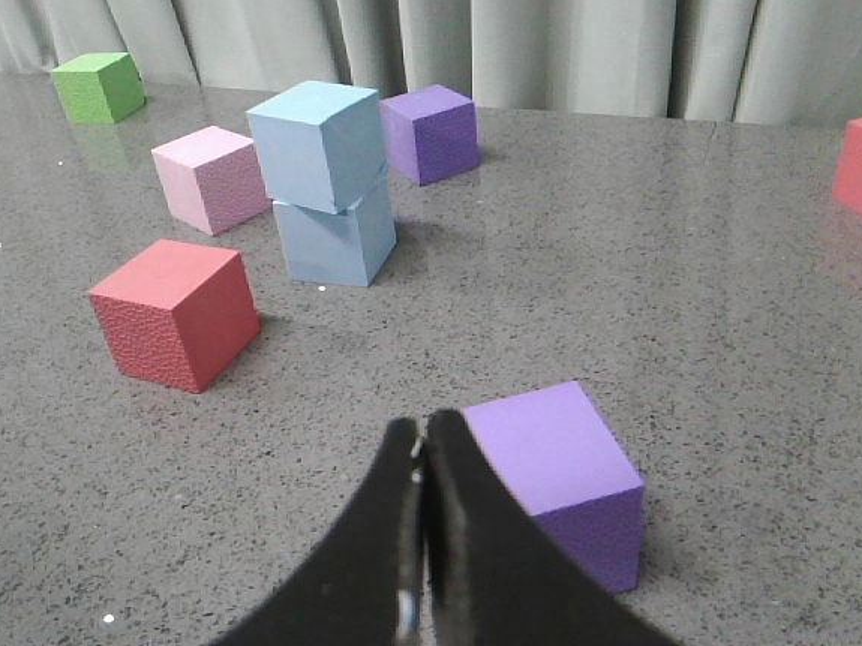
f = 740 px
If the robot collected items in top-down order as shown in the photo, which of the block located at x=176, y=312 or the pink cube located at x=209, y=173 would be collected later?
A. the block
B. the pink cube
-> A
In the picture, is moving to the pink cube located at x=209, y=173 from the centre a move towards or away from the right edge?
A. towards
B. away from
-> B
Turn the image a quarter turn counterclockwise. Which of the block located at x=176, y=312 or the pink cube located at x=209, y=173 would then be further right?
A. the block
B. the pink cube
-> A
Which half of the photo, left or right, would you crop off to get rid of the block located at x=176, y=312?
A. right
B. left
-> B
